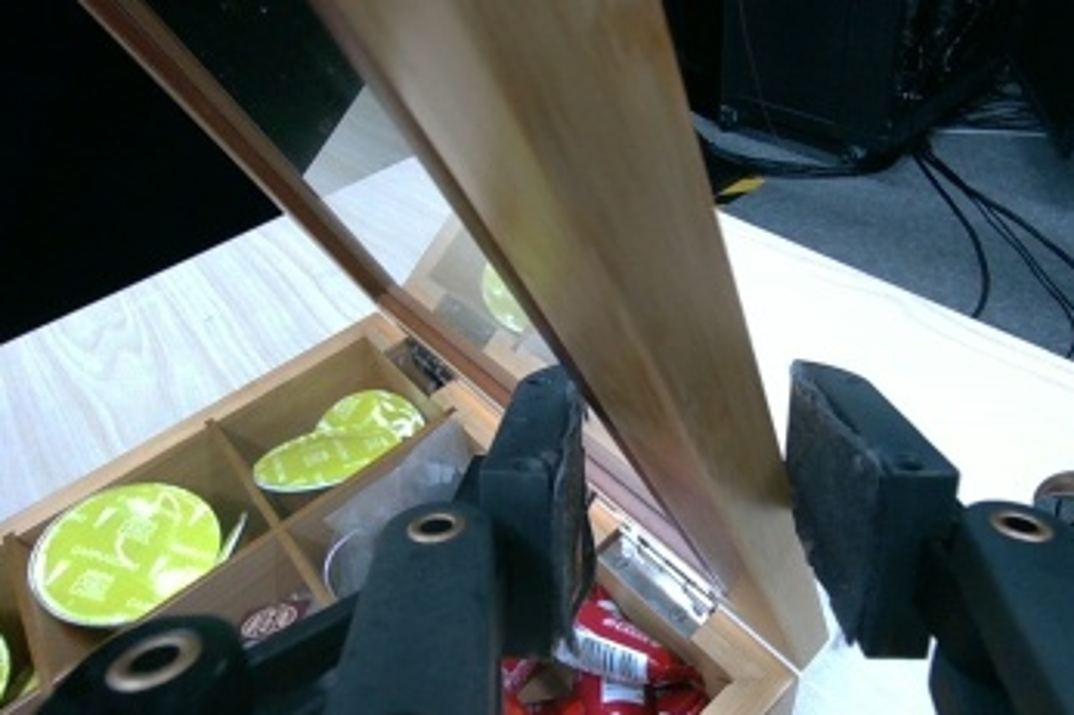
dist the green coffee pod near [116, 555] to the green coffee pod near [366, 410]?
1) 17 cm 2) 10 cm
2
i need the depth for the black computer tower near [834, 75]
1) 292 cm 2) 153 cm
2
